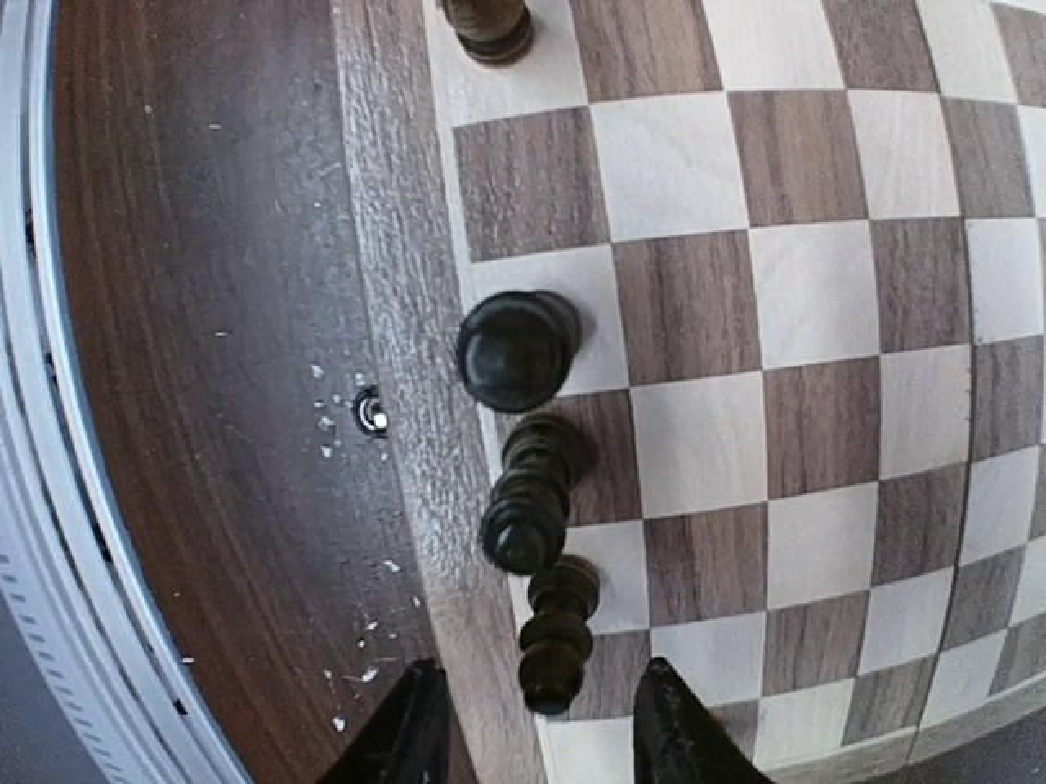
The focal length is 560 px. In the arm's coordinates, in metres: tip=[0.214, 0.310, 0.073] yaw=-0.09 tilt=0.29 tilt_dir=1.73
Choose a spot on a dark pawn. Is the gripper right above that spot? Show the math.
Dark pawn: pixel (564, 592)
Spot straight below the gripper: (540, 685)
Gap right in the image ≈ 0.003 m
Gap up in the image ≈ 0.007 m
Image right, in the arm's axes = (cos(yaw), sin(yaw)) = (cos(-0.09), sin(-0.09)) = (0.996, -0.090)
Image up, in the arm's axes = (-sin(yaw), cos(yaw)) = (0.090, 0.996)
Move = gap right * image right + gap up * image up = 0.003 * (0.996, -0.090) + 0.007 * (0.090, 0.996) = (0.004, 0.007) m
New position = tip + move = (0.214, 0.310) + (0.004, 0.007) = (0.218, 0.317) m
Length of the move = sqrt(0.004^2 + 0.007^2) = 0.008 m
Lined up (within 0.02 m)? 0.008 < 0.02, so yes
